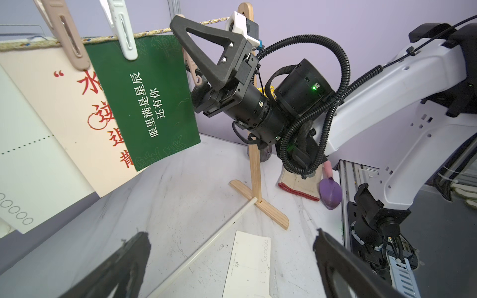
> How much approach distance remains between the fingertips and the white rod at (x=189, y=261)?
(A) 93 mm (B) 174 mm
B
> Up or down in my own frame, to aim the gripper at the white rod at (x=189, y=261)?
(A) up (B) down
B
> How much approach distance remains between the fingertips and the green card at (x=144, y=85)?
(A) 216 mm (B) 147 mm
B
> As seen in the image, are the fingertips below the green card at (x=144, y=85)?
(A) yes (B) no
A
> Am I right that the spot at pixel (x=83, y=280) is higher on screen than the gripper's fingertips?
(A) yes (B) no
B
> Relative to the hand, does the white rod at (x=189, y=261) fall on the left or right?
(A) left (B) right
A
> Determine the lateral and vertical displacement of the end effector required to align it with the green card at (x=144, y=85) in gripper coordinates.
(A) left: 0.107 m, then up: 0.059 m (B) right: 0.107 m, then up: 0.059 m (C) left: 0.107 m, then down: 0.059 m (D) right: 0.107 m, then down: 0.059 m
A
